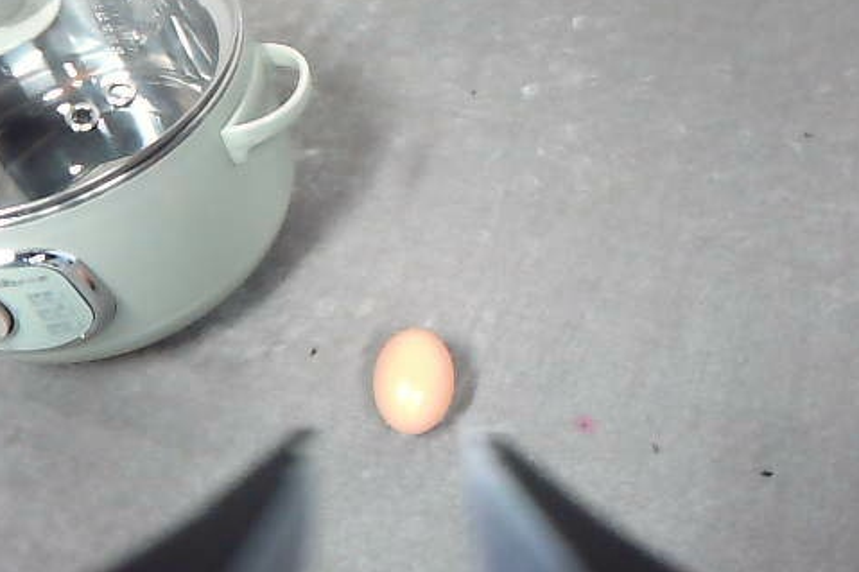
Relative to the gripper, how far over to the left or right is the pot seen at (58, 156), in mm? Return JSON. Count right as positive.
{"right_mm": -214}

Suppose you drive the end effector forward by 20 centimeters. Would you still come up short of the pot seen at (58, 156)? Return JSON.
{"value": true}

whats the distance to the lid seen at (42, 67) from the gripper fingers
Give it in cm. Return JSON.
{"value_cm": 44.0}

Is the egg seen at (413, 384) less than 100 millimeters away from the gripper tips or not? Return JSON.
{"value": false}

